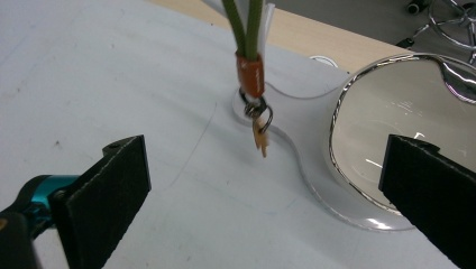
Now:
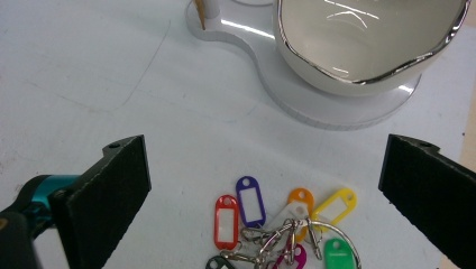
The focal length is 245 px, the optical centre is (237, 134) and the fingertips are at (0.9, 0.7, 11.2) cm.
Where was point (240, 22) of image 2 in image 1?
[285, 115]
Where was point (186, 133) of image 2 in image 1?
[229, 222]
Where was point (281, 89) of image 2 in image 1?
[321, 187]
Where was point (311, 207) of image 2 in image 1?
out of view
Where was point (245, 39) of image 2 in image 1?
[288, 133]
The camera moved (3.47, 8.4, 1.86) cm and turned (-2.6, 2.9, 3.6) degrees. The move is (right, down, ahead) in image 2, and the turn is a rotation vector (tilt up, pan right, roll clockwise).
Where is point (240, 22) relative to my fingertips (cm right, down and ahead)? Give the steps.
Match in image 1: (285, 115)
Lens distortion: small
With the camera's turn undone = (285, 115) rotated by (2.6, -2.9, -3.6) degrees = (271, 101)
Parallax in y = 101 − 22 = 79 px
Pixels from centre = 101 − 134 = -33 px
Depth = (focal length × move down − pixels from centre × move ahead) ÷ parallax = (245 × 8.4 − (-33) × 1.86) ÷ 79 = (2058 − (-61.38)) ÷ 79 = 2119.38 ÷ 79 = 26.8 cm
Right of the camera = (x − centre x) × depth ÷ focal length = (240 − 237) × 26.8 ÷ 245 = 0.3 cm
Down from the camera = (y − centre y) × depth ÷ focal length = (22 − 134) × 26.8 ÷ 245 = -12.3 cm
From the fingertips = (right, down, depth) − fingertips = (0.3, -12.3, 26.8) − (0.9, 0.7, 11.2) = (-0.6, -13.0, 15.6) cm
Would the fingertips close on that exact spot? no
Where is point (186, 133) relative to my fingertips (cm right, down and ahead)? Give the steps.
Match in image 1: (229, 222)
Lens distortion: small
With the camera's turn undone = (229, 222) rotated by (2.6, -2.9, -3.6) degrees = (222, 211)
Parallax in y = 211 − 133 = 78 px
Pixels from centre = 211 − 134 = 77 px
Depth = (focal length × move down − pixels from centre × move ahead) ÷ parallax = (245 × 8.4 − 77 × 1.86) ÷ 78 = (2058 − 143.22) ÷ 78 = 1914.78 ÷ 78 = 24.5 cm
Right of the camera = (x − centre x) × depth ÷ focal length = (186 − 237) × 24.5 ÷ 245 = -5.1 cm
Down from the camera = (y − centre y) × depth ÷ focal length = (133 − 134) × 24.5 ÷ 245 = -0.1 cm
From the fingertips = (right, down, depth) − fingertips = (-5.1, -0.1, 24.5) − (0.9, 0.7, 11.2) = (-6.0, -0.8, 13.3) cm
Would the fingertips close on that exact spot? no
